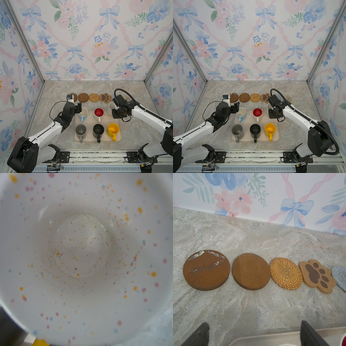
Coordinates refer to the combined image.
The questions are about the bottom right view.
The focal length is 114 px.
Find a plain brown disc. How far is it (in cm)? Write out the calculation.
Pixel: (251, 271)
Edges: (232, 262), (269, 280)
Apparent size = √((269 − 232)² + (280 − 262)²) = 41 px
Physical size ≈ 10.7 cm
Depth = focal length × physical size / apparent size = 114 × 10.7 / 41 = 29.8 cm
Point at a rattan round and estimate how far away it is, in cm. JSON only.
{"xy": [286, 273], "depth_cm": 34.0}
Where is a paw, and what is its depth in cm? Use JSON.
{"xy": [316, 275], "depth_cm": 36.2}
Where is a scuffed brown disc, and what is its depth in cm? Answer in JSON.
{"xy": [206, 270], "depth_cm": 27.6}
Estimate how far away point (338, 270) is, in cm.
40.6
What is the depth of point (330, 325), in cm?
28.4
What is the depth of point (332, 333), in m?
0.265
